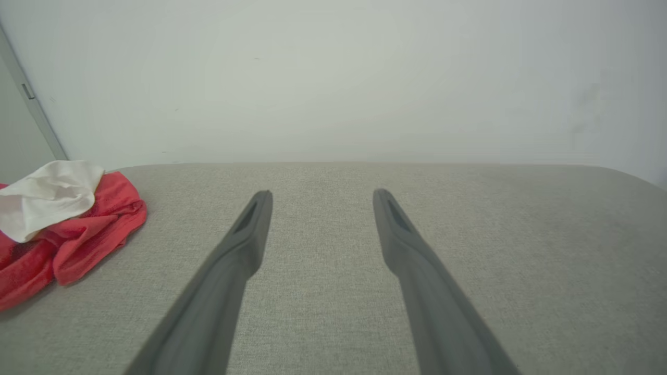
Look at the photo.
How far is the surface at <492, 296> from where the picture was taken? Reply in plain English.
I'd say 23.2 cm.
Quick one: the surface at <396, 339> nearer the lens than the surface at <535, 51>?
Yes
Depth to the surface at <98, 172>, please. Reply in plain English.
About 29.3 cm from the camera.
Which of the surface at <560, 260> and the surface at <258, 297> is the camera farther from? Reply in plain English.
Farther: the surface at <560, 260>
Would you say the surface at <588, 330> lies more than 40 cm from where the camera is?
No
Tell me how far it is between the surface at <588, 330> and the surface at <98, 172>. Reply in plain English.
Just about 53.0 cm.
